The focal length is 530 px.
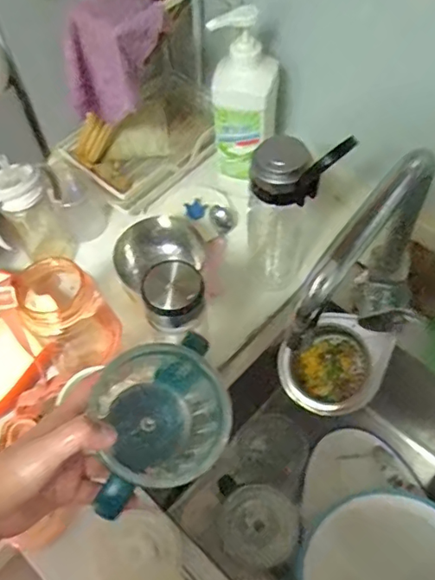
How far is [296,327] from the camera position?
0.41 meters

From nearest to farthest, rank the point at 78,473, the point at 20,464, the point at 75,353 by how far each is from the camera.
the point at 20,464
the point at 78,473
the point at 75,353

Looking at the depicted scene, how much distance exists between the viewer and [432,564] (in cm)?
68.2

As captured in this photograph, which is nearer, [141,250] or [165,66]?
[141,250]

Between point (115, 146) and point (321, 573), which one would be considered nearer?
point (321, 573)

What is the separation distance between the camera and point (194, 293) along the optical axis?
501 millimetres

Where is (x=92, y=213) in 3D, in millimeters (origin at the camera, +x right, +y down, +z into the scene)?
(-196, -119, 825)

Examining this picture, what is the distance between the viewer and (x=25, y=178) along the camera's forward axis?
648 millimetres

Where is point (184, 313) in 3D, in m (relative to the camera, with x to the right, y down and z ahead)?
(-0.032, 0.023, 0.511)

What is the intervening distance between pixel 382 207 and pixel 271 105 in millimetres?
352

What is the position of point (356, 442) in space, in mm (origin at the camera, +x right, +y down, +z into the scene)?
(208, 228, 795)

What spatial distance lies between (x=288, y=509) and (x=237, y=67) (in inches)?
22.93

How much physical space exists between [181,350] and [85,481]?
0.410 ft

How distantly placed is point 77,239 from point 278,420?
423 millimetres

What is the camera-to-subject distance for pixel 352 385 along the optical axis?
748 millimetres

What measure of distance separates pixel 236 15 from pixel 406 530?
674 mm

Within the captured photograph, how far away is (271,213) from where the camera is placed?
2.350 feet

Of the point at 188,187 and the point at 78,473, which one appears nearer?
the point at 78,473

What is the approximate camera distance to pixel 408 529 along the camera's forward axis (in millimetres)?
696

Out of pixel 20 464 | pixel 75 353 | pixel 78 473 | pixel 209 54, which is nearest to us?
pixel 20 464

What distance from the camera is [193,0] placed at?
0.76 m

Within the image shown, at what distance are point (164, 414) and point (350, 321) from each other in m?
0.35

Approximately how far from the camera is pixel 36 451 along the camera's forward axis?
329 mm
